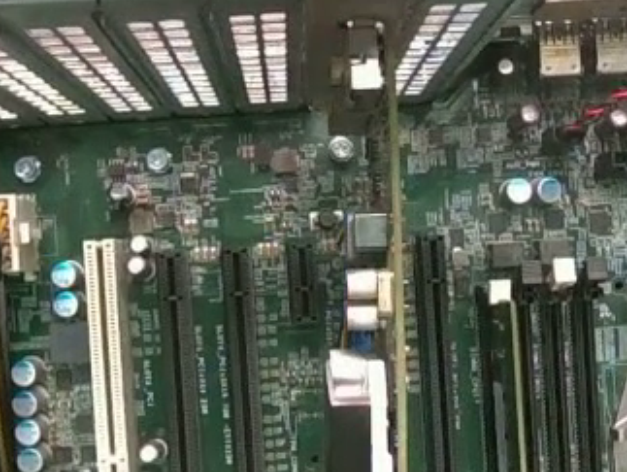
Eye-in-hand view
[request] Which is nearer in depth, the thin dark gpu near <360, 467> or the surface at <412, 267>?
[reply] The thin dark gpu near <360, 467>
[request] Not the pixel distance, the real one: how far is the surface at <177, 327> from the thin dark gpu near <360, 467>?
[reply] 12.0cm
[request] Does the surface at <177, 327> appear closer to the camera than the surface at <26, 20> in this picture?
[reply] Nope
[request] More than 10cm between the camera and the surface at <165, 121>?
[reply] Yep
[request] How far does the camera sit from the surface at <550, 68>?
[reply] 23.5cm
